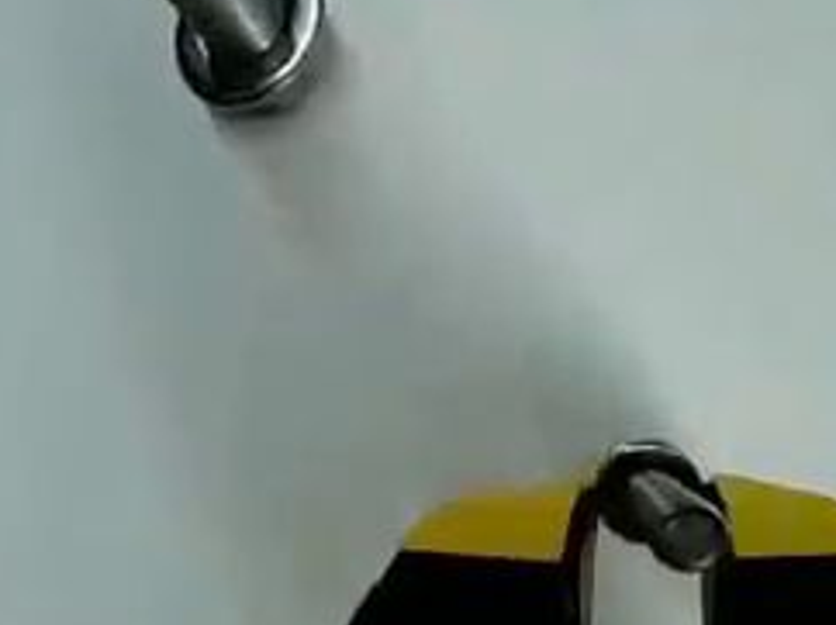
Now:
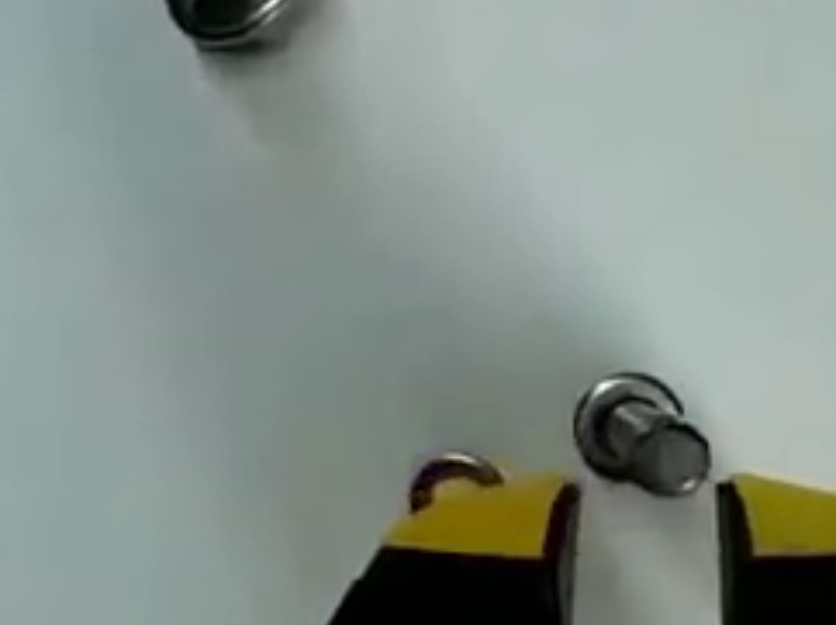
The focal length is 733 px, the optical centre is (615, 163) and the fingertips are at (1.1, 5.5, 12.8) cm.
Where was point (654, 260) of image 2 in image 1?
[658, 311]
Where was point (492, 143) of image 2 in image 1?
[501, 203]
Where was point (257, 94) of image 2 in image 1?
[271, 157]
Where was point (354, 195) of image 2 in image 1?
[366, 255]
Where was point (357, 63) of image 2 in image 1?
[367, 120]
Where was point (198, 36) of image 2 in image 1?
[212, 100]
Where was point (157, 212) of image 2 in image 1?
[171, 269]
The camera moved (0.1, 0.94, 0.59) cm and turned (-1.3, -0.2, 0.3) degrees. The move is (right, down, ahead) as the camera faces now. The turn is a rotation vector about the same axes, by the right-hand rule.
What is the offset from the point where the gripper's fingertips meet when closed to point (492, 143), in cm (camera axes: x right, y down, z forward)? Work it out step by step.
In image 1: (501, 203)
Lens distortion: small
Corrected for the turn = (501, 203) rotated by (1.3, 0.2, -0.3) degrees = (504, 187)
Parallax in y = 187 - 143 = 44 px
Pixels from centre = 187 - 163 = 24 px
Depth = (focal length × move down - pixels from centre × move ahead) / parallax = (733 × 0.94 - 24 × 0.59) / 44 = (689.02 - 14.16) / 44 = 674.86 / 44 = 15.3 cm
Right of the camera = (x - centre x) × depth / focal length = (492 - 615) × 15.3 / 733 = -2.6 cm
Down from the camera = (y - centre y) × depth / focal length = (143 - 163) × 15.3 / 733 = -0.4 cm
From the fingertips = (right, down, depth) - fingertips = (-2.6, -0.4, 15.3) - (1.1, 5.5, 12.8) = (-3.7, -5.9, 2.5) cm
Between the fingers? no
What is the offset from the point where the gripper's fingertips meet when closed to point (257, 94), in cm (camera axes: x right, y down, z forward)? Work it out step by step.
In image 1: (271, 157)
Lens distortion: too large to triangulate
Depth ≈ 14.5 cm
Right of the camera ≈ -7.8 cm
Down from the camera ≈ -1.5 cm
From the fingertips = (right, down, depth) - fingertips = (-7.8, -1.5, 14.5) - (1.1, 5.5, 12.8) = (-8.9, -7.0, 1.7) cm
Between the fingers? no
